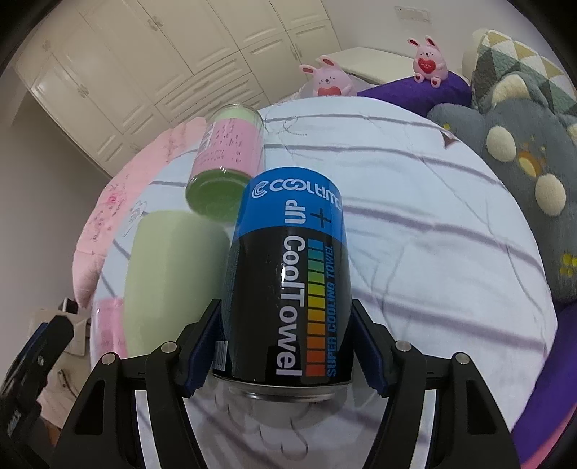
**the spot at <236, 294> vs the spot at <393, 285>, which is further away**
The spot at <393, 285>.

**closer to camera: the spot at <472, 299> or the spot at <123, 182>?**
The spot at <472, 299>.

**I need the actual distance from the spot at <236, 294> to the spot at <393, 285>, not the on-screen one. [inches] Round it.**
About 4 in.

**Is the spot at <169, 105> less than 100 in from the camera? Return a boolean.**
True

**What distance is there between the spot at <244, 66> and the spot at <169, 105>? [inches] Round it.**
About 27 in.

**What is the distance between the camera and the spot at <244, 66>? [inches] Round it.**
About 51 in.

**From the camera, how far is the spot at <237, 371>? [inches] Round it.**
About 3 in.

